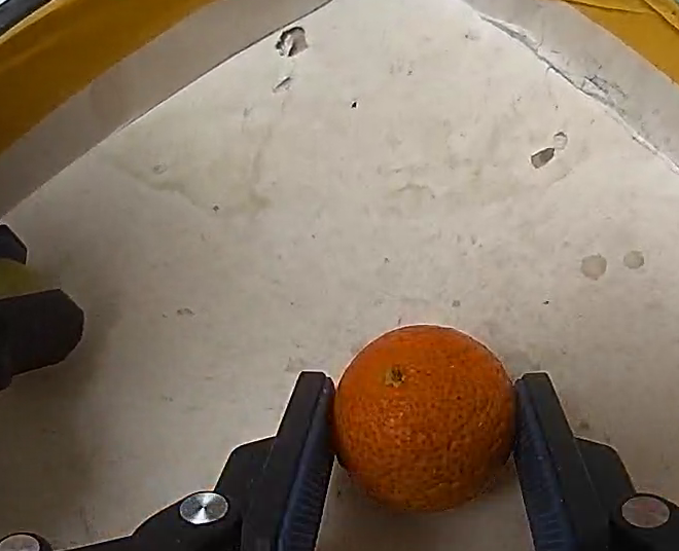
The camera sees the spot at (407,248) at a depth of 6.0 inches.
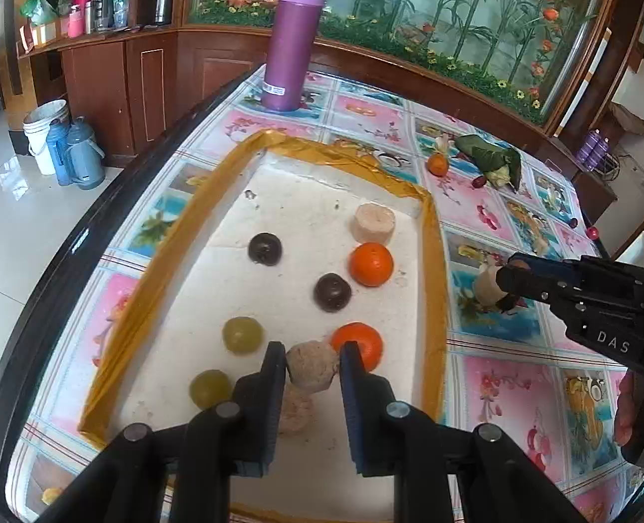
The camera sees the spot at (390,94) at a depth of 20.9 inches.
